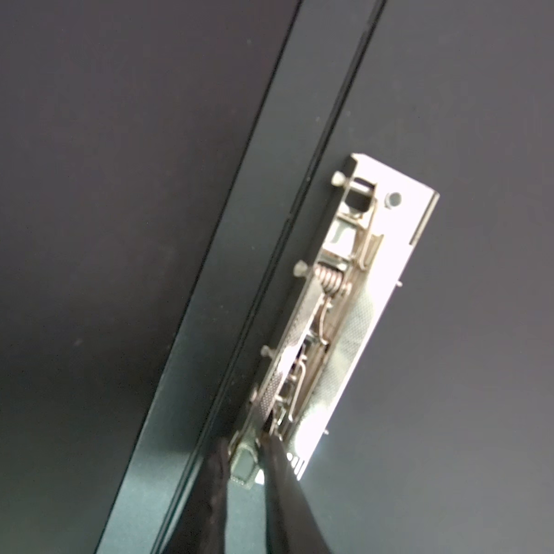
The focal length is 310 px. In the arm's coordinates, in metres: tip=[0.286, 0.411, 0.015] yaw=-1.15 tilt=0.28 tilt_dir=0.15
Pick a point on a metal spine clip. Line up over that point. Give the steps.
Metal spine clip: at (355, 307)
Spot straight below the gripper: (240, 452)
Offset right in the image ≈ 0.034 m
Offset up in the image ≈ 0.043 m
Image right, in the arm's axes = (cos(yaw), sin(yaw)) = (cos(-1.15), sin(-1.15)) = (0.408, -0.913)
Image up, in the arm's axes = (-sin(yaw), cos(yaw)) = (0.913, 0.408)
Move = offset right × image right + offset up × image up = 0.034 × (0.408, -0.913) + 0.043 × (0.913, 0.408) = (0.053, -0.013) m
Goal = tip + move = (0.286, 0.411) + (0.053, -0.013) = (0.339, 0.398) m
Distance to move = √(0.053² + (-0.013)²) = 0.055 m
Lined up already (within 0.02 m)? 0.055 ≥ 0.02, so no
